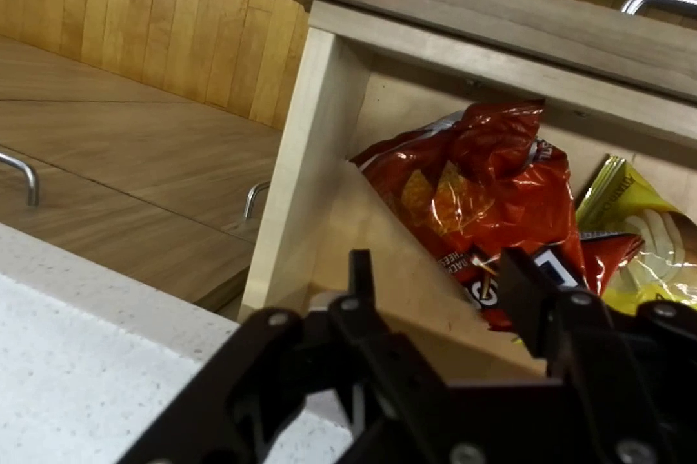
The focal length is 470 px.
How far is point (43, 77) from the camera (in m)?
0.771
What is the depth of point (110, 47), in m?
1.052
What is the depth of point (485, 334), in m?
0.332
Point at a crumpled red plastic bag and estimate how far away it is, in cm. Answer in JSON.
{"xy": [489, 194], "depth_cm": 23.4}
